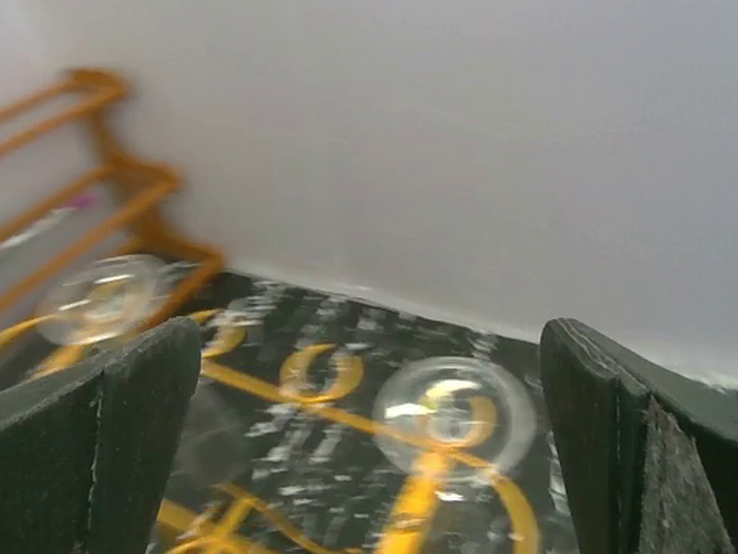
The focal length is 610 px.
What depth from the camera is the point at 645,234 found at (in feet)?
2.119

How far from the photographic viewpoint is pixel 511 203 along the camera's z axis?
2.284 ft

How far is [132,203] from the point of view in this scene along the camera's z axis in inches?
34.57

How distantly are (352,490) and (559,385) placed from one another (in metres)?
0.553

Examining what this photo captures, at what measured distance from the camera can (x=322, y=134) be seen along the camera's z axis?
2.487ft

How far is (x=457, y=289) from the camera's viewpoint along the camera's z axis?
0.815 meters

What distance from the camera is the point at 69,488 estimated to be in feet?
0.303

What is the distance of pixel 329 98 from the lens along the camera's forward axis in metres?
0.721

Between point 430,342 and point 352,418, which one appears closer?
point 352,418

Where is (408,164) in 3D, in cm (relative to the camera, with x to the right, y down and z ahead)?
(4.9, -13.6, 72.8)

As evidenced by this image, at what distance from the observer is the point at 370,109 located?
705 mm

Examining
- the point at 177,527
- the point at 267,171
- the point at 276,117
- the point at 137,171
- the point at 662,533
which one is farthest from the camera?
the point at 137,171

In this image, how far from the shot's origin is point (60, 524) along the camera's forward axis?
0.295ft

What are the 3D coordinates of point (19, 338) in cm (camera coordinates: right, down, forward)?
(-45.9, 8.0, 81.7)

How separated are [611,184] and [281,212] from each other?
457 mm

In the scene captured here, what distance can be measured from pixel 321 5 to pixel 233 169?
0.292 metres

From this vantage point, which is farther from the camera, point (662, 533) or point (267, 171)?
point (267, 171)

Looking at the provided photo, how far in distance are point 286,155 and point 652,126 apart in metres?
0.453

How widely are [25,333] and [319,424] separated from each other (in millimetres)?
425

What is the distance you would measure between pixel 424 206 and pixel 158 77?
400mm

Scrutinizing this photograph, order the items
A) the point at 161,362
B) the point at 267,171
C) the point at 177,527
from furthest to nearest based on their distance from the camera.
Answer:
1. the point at 267,171
2. the point at 177,527
3. the point at 161,362

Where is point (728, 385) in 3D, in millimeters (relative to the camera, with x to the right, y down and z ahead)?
(425, 129, 691)

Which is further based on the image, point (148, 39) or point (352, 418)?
point (148, 39)
